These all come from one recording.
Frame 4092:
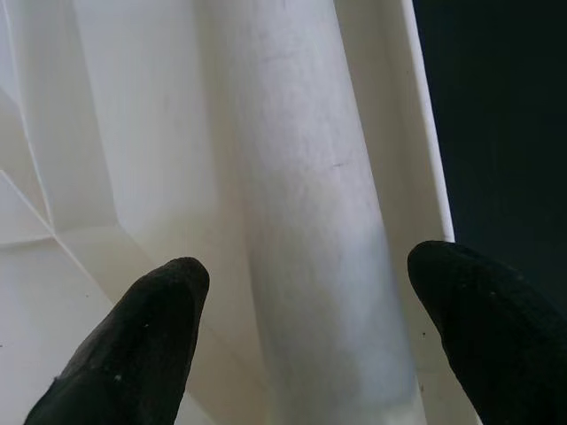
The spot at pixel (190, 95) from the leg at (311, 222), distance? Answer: 7.8cm
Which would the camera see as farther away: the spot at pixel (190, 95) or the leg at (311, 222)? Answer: The spot at pixel (190, 95)
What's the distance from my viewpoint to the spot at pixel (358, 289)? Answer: 9.1cm
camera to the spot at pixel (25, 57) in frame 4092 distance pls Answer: 13.9cm
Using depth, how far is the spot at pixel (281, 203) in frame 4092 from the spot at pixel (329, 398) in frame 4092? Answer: 5.2cm
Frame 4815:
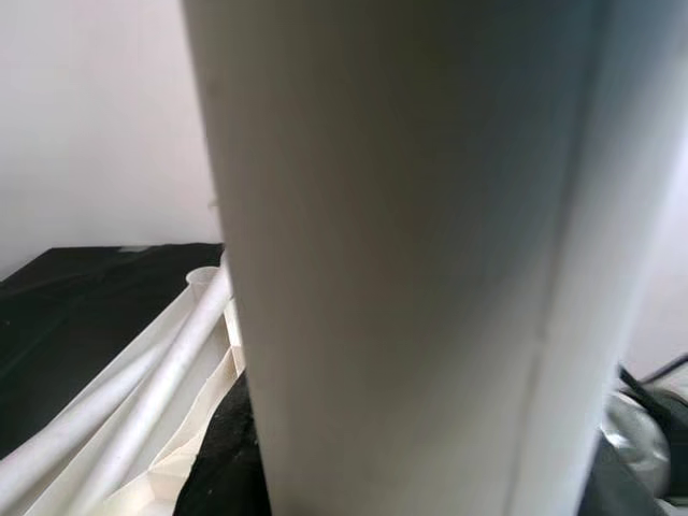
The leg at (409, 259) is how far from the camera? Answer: 4.9cm
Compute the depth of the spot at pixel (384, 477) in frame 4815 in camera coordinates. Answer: 6.1cm
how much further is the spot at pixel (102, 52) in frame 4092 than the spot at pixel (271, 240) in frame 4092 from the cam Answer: 4.5cm
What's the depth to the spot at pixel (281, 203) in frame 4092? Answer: 9.7cm
